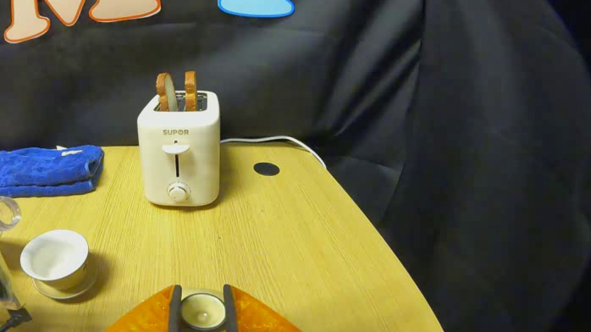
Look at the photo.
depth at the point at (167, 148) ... 33.5 cm
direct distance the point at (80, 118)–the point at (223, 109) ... 35.2 cm
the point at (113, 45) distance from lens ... 43.1 cm
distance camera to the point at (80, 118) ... 48.3 cm
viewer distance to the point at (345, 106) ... 64.1 cm
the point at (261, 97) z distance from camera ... 58.9 cm
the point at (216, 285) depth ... 28.1 cm
